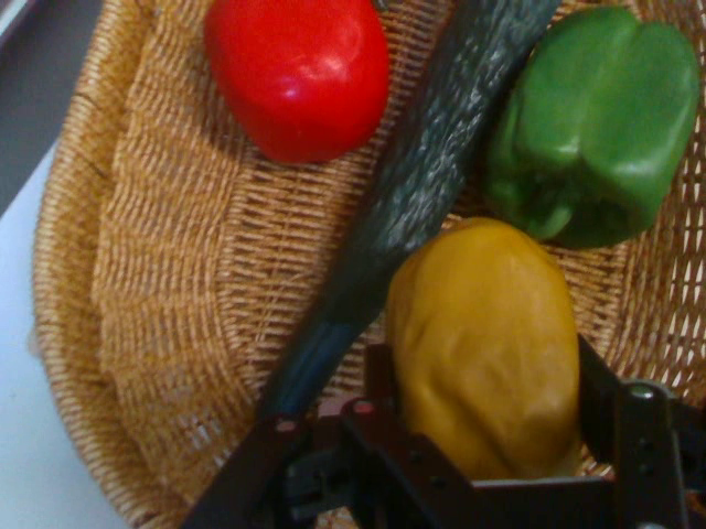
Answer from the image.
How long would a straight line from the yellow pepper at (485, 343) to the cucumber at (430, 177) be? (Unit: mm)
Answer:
106 millimeters
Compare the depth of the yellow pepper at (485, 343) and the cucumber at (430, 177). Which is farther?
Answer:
The cucumber
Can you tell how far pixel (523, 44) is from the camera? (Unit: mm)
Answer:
252 millimeters
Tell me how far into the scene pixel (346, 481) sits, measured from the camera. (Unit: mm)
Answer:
135 millimeters
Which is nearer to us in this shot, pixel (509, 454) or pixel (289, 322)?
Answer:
Pixel (509, 454)
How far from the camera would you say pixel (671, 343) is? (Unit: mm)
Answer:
259 millimeters
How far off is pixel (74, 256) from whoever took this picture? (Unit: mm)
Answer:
253 millimeters
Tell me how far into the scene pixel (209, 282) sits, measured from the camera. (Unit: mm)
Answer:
283 millimeters
